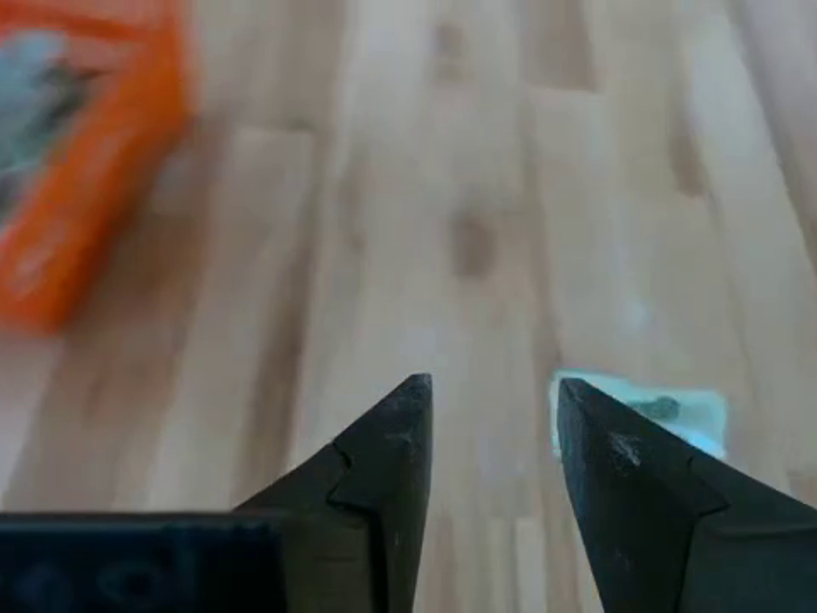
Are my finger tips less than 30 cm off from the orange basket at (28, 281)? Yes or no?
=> Yes.
